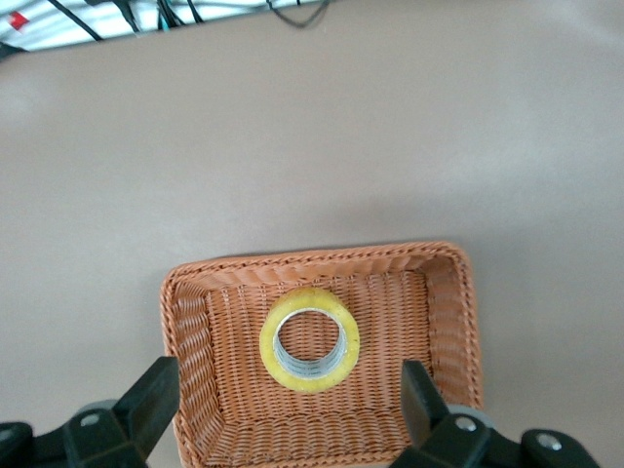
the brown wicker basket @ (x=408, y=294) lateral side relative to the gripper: Right.
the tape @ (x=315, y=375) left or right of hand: Right.
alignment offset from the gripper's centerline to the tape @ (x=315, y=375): 0.010m right, 0.117m down.
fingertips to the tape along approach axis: 0.255m.
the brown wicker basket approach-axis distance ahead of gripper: 0.306m.
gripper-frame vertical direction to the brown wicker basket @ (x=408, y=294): Down.
